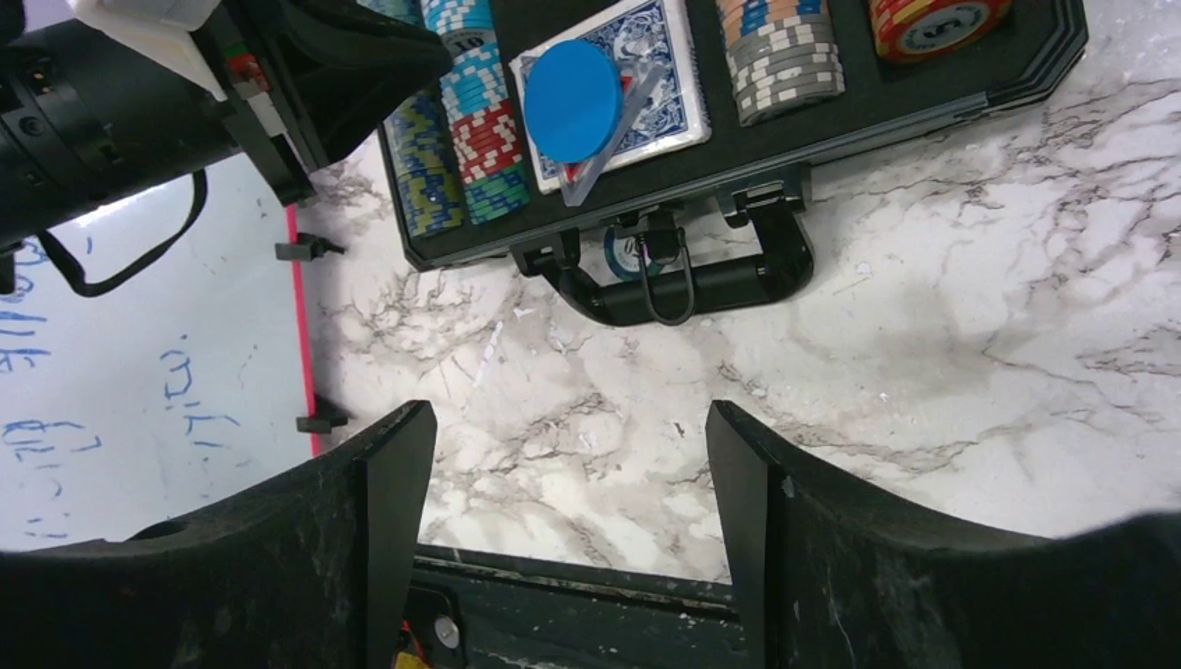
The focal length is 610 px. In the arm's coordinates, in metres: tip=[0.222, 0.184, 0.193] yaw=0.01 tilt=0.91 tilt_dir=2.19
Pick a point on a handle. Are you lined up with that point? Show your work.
Handle: pixel (756, 279)
Spot straight below the gripper: (806, 322)
Gap right in the image ≈ -0.016 m
Gap up in the image ≈ 0.022 m
Image right, in the arm's axes = (cos(yaw), sin(yaw)) = (cos(0.01), sin(0.01)) = (1.000, 0.010)
Image up, in the arm's axes = (-sin(yaw), cos(yaw)) = (-0.010, 1.000)
Move = gap right * image right + gap up * image up = -0.016 * (1.000, 0.010) + 0.022 * (-0.010, 1.000) = (-0.016, 0.022) m
Goal = tip + move = (0.222, 0.184) + (-0.016, 0.022) = (0.206, 0.206) m
Length of the move = sqrt((-0.016)^2 + 0.022^2) = 0.027 m
Lined up (within 0.02 m)? 0.027 >= 0.02, so no
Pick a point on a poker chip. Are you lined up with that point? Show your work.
Poker chip: pixel (776, 31)
Spot straight below the gripper: (806, 322)
Gap right in the image ≈ 0.008 m, after correcting for the viewing angle (in raw pixels, the point is left of the landing spot)
Gap up in the image ≈ 0.113 m
Image right, in the arm's axes = (cos(yaw), sin(yaw)) = (cos(0.01), sin(0.01)) = (1.000, 0.010)
Image up, in the arm's axes = (-sin(yaw), cos(yaw)) = (-0.010, 1.000)
Move = gap right * image right + gap up * image up = 0.008 * (1.000, 0.010) + 0.113 * (-0.010, 1.000) = (0.007, 0.113) m
Goal = tip + move = (0.222, 0.184) + (0.007, 0.113) = (0.229, 0.297) m
Length of the move = sqrt(0.007^2 + 0.113^2) = 0.113 m
Lined up (within 0.02 m)? 0.113 >= 0.02, so no
